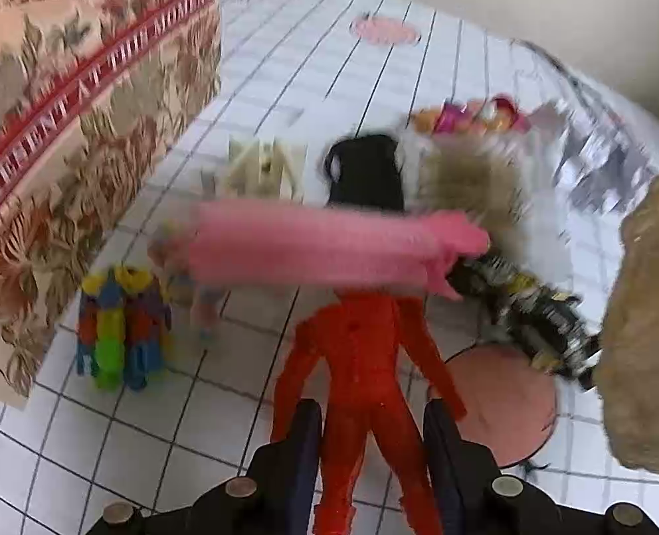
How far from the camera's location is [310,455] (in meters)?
0.09

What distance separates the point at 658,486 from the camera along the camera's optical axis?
147 millimetres

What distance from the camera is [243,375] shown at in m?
0.16

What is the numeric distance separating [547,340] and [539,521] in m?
0.12

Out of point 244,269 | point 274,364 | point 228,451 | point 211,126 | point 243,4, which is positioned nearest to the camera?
point 244,269

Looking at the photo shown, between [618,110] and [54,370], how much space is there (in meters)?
0.54

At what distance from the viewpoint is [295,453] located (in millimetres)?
87

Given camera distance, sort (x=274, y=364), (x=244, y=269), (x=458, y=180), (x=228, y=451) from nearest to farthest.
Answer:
1. (x=244, y=269)
2. (x=228, y=451)
3. (x=274, y=364)
4. (x=458, y=180)

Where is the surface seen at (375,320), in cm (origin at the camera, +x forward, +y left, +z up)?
(14.1, -1.6, -1.8)

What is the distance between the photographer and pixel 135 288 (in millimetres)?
141

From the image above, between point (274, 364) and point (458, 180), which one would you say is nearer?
point (274, 364)

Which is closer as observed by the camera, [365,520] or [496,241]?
[365,520]

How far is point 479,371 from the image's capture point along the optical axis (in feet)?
0.57

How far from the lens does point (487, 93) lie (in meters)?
0.30

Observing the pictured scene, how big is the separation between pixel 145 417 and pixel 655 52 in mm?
599

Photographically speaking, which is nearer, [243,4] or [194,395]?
[194,395]

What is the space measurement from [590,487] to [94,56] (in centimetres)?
29.4

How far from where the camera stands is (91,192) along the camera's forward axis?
159mm

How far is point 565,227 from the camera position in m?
0.23

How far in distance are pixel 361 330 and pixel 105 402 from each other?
112 mm

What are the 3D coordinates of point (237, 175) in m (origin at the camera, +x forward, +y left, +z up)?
(0.151, 0.035, 0.035)

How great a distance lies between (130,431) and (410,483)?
0.372ft

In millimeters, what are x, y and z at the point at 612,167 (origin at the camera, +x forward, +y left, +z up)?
(194, -164, 64)
